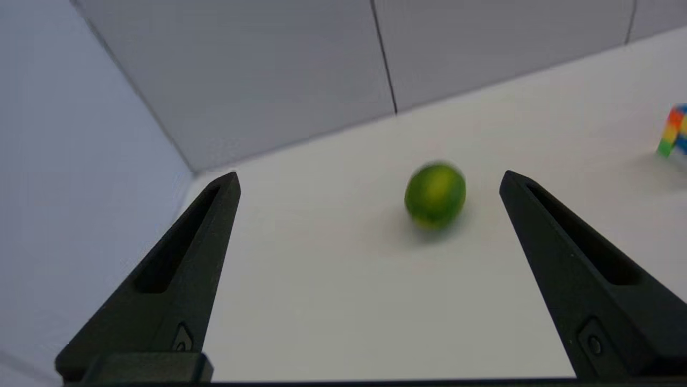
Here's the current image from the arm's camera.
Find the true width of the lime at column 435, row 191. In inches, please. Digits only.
2.5

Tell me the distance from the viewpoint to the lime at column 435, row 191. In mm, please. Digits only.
362

